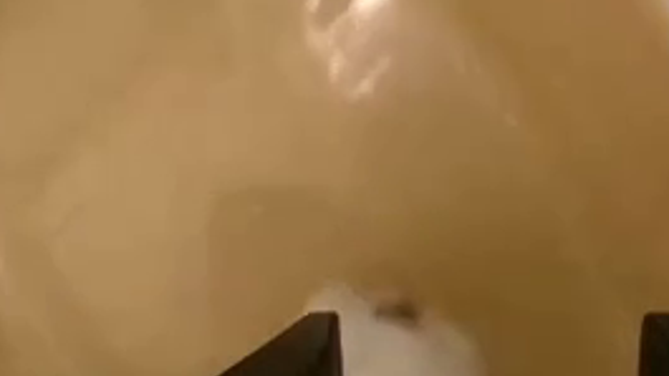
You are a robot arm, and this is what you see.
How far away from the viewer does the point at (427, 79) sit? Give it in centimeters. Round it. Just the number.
17
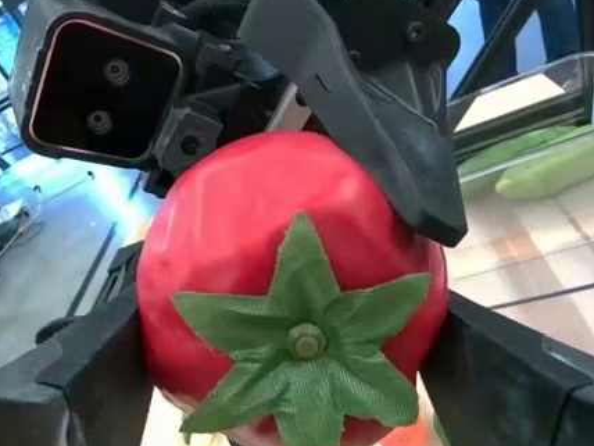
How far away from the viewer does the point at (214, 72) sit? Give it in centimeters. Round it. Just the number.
15
